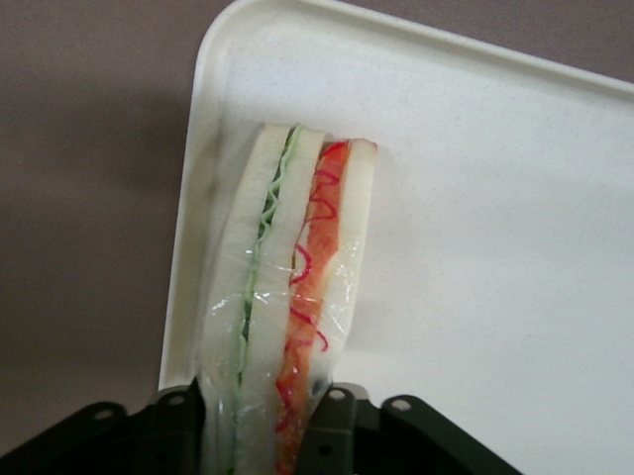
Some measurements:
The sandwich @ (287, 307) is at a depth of 12 centimeters.
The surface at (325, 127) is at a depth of 17 centimeters.
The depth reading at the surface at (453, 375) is 21 centimeters.
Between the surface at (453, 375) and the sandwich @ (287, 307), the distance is 13 centimeters.
